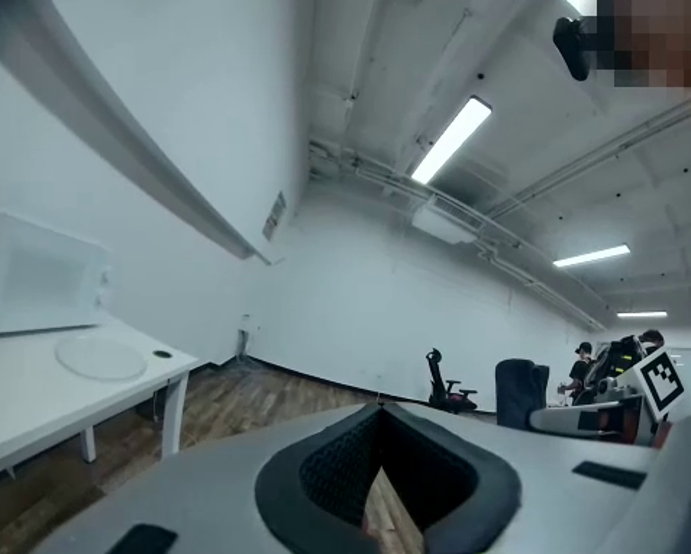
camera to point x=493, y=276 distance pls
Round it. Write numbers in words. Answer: three hundred seventy centimetres
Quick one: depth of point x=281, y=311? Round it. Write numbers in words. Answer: three hundred nineteen centimetres
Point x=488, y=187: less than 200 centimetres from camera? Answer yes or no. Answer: no
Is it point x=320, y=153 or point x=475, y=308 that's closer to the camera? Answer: point x=320, y=153
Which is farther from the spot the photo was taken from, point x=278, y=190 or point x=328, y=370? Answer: point x=328, y=370
